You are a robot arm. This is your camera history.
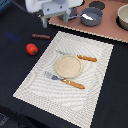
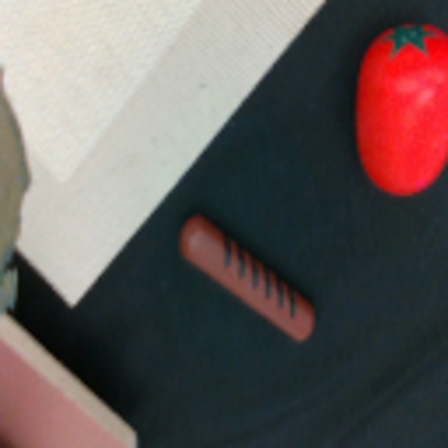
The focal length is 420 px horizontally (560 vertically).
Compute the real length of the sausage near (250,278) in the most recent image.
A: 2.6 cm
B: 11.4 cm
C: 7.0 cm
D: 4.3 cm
B: 11.4 cm
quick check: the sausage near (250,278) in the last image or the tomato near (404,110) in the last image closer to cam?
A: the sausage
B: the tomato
B: the tomato
